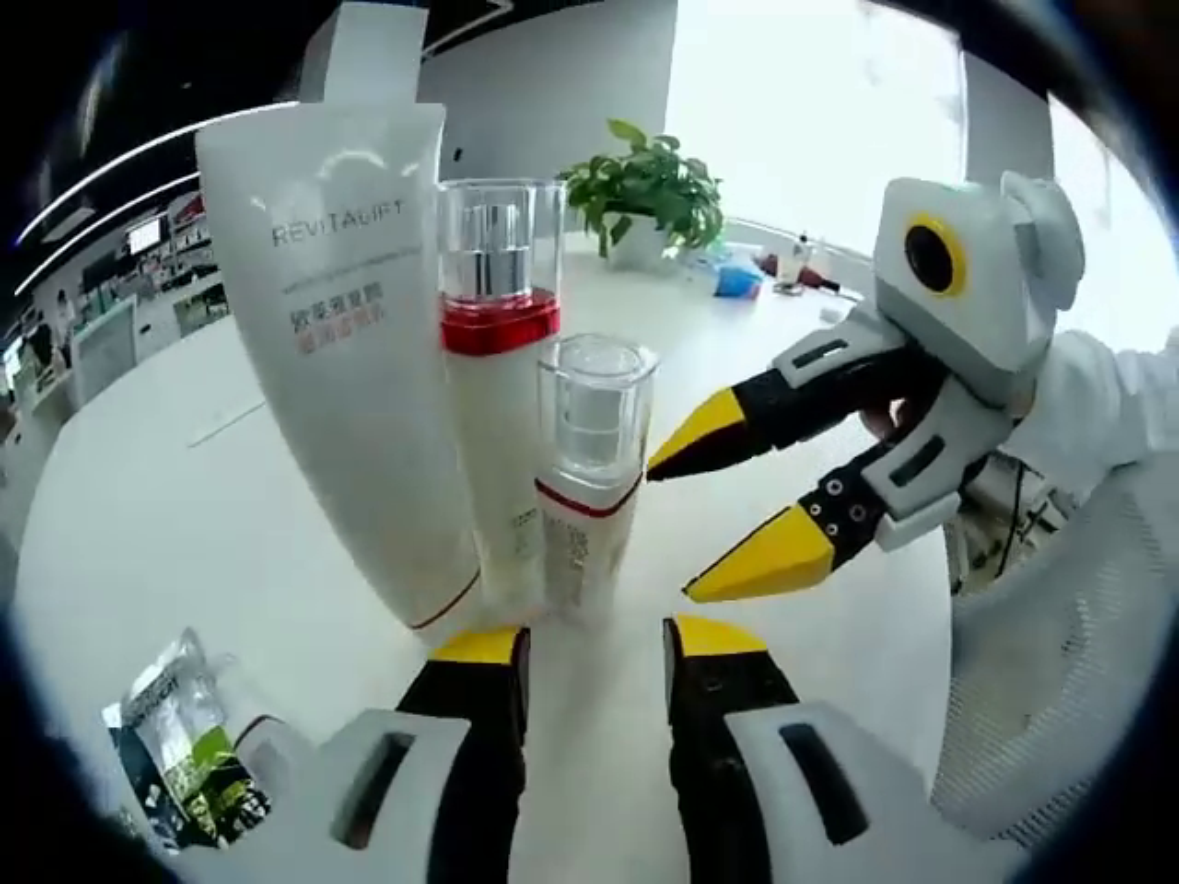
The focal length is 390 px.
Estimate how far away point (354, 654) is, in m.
0.132
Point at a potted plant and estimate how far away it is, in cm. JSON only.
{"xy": [649, 201], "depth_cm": 69.7}
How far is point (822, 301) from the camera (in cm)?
89.2
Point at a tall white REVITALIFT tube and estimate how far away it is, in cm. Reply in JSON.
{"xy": [321, 192], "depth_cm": 4.9}
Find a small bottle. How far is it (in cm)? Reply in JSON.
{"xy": [595, 376], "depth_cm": 9.7}
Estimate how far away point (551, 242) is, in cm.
10.7
